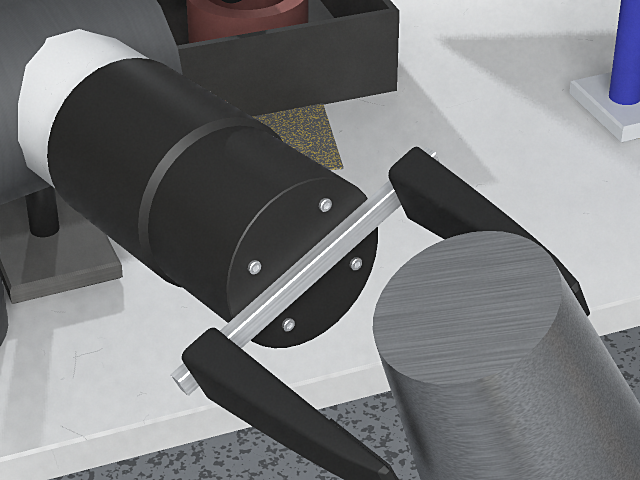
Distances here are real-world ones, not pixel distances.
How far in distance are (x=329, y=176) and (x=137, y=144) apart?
0.081 metres

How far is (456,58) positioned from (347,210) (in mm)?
805

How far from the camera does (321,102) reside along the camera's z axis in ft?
4.170

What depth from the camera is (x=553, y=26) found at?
4.534 ft

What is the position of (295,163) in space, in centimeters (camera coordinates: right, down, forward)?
(-0.9, -2.7, 54.7)

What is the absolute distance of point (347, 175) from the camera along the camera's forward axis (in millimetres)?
1188

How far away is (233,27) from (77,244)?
0.291 meters

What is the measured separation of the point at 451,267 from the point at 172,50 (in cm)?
26.3

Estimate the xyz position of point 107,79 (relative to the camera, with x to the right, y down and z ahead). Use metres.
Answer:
(-0.084, -0.064, 0.610)

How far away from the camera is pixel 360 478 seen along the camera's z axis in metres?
0.478

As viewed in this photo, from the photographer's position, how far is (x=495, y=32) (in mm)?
1373

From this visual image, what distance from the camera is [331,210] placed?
0.547 metres

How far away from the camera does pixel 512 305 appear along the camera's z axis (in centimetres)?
43.4

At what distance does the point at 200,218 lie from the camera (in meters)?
0.543

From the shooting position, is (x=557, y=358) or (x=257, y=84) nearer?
(x=557, y=358)

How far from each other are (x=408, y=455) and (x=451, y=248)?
1493 mm

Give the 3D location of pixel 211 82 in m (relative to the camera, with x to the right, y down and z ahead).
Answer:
(-0.086, -0.125, 1.223)

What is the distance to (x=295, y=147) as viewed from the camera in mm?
1217

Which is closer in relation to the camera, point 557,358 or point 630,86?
point 557,358

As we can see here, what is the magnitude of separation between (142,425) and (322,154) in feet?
1.071

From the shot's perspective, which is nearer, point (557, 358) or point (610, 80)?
point (557, 358)
